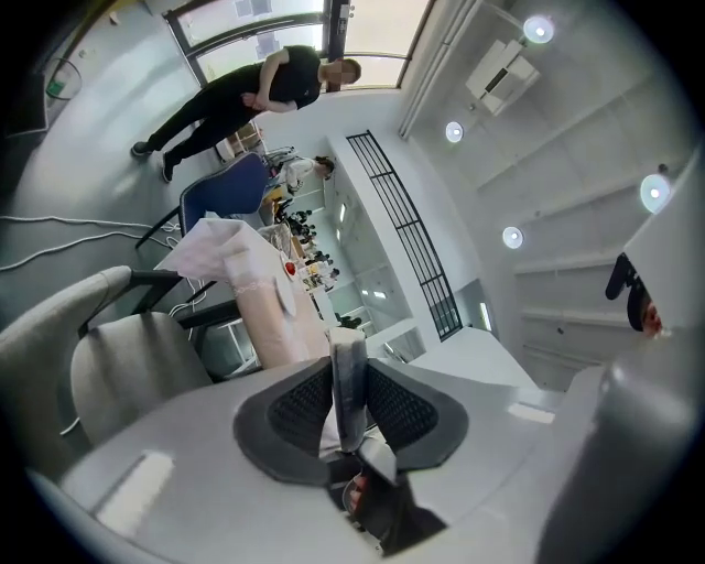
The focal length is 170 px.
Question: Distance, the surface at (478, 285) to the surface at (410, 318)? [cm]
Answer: It's about 253.7 cm.

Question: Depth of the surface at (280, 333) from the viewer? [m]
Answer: That's 0.373 m.

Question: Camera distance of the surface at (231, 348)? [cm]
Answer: About 100.2 cm from the camera.

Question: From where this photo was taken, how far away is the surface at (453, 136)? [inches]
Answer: Its depth is about 116.2 in.

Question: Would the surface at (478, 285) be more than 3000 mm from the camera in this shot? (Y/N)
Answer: Y

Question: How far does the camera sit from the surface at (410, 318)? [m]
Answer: Close to 3.822 m.

